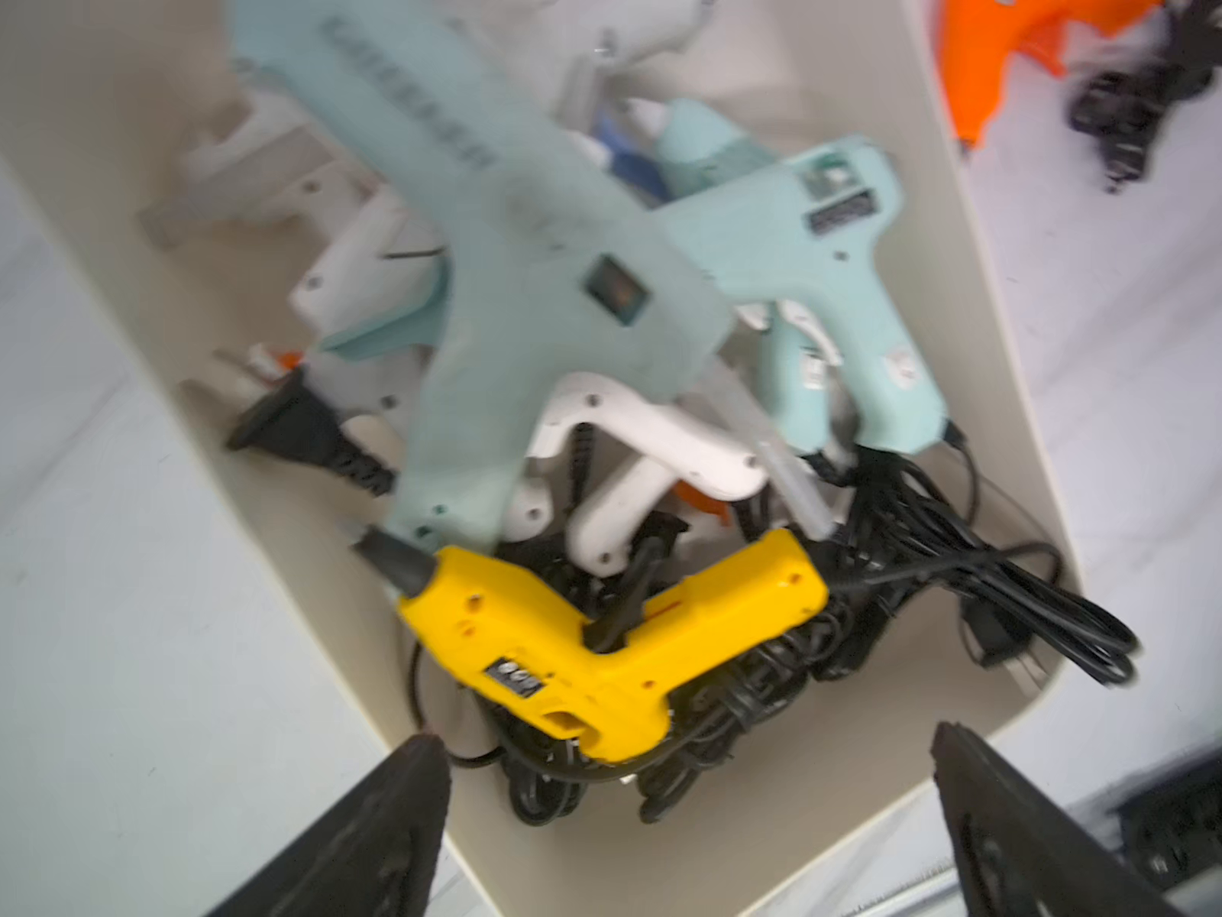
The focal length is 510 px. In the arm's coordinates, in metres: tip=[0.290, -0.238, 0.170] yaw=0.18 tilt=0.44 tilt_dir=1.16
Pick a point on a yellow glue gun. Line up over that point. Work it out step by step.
Yellow glue gun: pixel (619, 634)
Where the gripper would land: (611, 588)
Offset right in the image ≈ 0.002 m
Offset up in the image ≈ -0.013 m
Image right, in the arm's axes = (cos(yaw), sin(yaw)) = (cos(0.18), sin(0.18)) = (0.984, 0.179)
Image up, in the arm's axes = (-sin(yaw), cos(yaw)) = (-0.179, 0.984)
Move = offset right · image right + offset up · image up = 0.002 · (0.984, 0.179) + (-0.013) · (-0.179, 0.984) = (0.004, -0.012) m
Target = tip + move = (0.290, -0.238) + (0.004, -0.012) = (0.294, -0.250) m
Distance to move = √(0.004² + (-0.012)²) = 0.013 m
Already lined up (within 0.02 m)? 0.013 < 0.02, so yes
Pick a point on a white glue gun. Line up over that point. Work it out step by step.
White glue gun: pixel (635, 442)
Where the gripper would land: (611, 588)
Offset right in the image ≈ 0.010 m
Offset up in the image ≈ 0.047 m
Image right, in the arm's axes = (cos(yaw), sin(yaw)) = (cos(0.18), sin(0.18)) = (0.984, 0.179)
Image up, in the arm's axes = (-sin(yaw), cos(yaw)) = (-0.179, 0.984)
Move = offset right · image right + offset up · image up = 0.010 · (0.984, 0.179) + 0.047 · (-0.179, 0.984) = (0.001, 0.048) m
Target = tip + move = (0.290, -0.238) + (0.001, 0.048) = (0.291, -0.190) m
Distance to move = √(0.001² + 0.048²) = 0.048 m
Already lined up (within 0.02 m)? 0.048 ≥ 0.02, so no
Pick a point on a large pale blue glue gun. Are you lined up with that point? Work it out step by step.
Large pale blue glue gun: pixel (538, 262)
Where the gripper would land: (611, 588)
Offset right in the image ≈ -0.020 m
Offset up in the image ≈ 0.095 m
Image right, in the arm's axes = (cos(yaw), sin(yaw)) = (cos(0.18), sin(0.18)) = (0.984, 0.179)
Image up, in the arm's axes = (-sin(yaw), cos(yaw)) = (-0.179, 0.984)
Move = offset right · image right + offset up · image up = -0.020 · (0.984, 0.179) + 0.095 · (-0.179, 0.984) = (-0.037, 0.090) m
Target = tip + move = (0.290, -0.238) + (-0.037, 0.090) = (0.253, -0.148) m
Distance to move = √((-0.037)² + 0.090²) = 0.097 m
Lined up (within 0.02 m)? 0.097 ≥ 0.02, so no
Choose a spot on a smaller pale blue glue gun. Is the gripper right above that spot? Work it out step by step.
Smaller pale blue glue gun: pixel (815, 262)
Where the gripper would land: (611, 588)
Offset right in the image ≈ 0.071 m
Offset up in the image ≈ 0.104 m
Image right, in the arm's axes = (cos(yaw), sin(yaw)) = (cos(0.18), sin(0.18)) = (0.984, 0.179)
Image up, in the arm's axes = (-sin(yaw), cos(yaw)) = (-0.179, 0.984)
Move = offset right · image right + offset up · image up = 0.071 · (0.984, 0.179) + 0.104 · (-0.179, 0.984) = (0.051, 0.115) m
Target = tip + move = (0.290, -0.238) + (0.051, 0.115) = (0.341, -0.123) m
Distance to move = √(0.051² + 0.115²) = 0.126 m
Lined up (within 0.02 m)? 0.126 ≥ 0.02, so no
